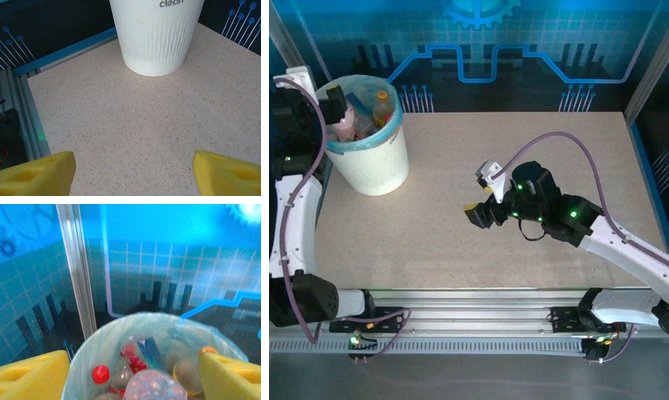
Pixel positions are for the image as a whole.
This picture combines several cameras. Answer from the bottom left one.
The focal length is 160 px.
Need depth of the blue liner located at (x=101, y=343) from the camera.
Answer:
29.3 centimetres
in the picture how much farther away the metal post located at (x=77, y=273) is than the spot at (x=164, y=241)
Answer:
6.6 centimetres
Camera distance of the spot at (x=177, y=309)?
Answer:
48.7 centimetres
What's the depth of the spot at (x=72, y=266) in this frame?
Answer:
43.6 centimetres
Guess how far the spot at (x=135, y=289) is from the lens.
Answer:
48.0 centimetres
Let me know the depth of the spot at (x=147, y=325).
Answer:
33.1 centimetres
